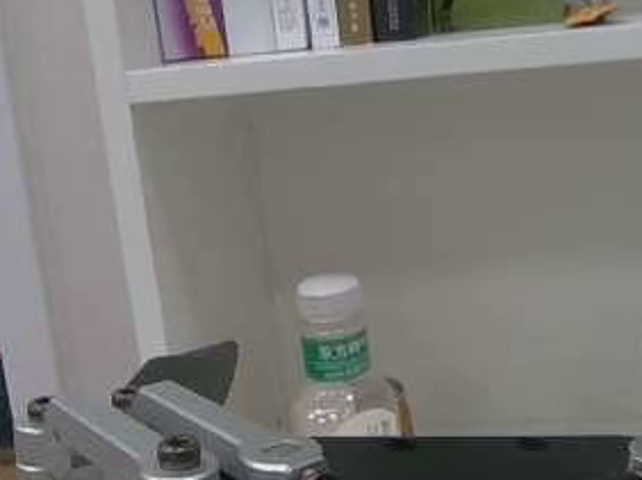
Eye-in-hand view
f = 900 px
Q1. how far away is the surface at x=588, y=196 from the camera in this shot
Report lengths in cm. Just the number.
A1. 70.9

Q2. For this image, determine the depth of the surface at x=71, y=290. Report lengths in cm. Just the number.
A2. 82.7

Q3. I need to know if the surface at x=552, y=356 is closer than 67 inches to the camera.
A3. Yes

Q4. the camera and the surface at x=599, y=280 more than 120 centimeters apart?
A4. No

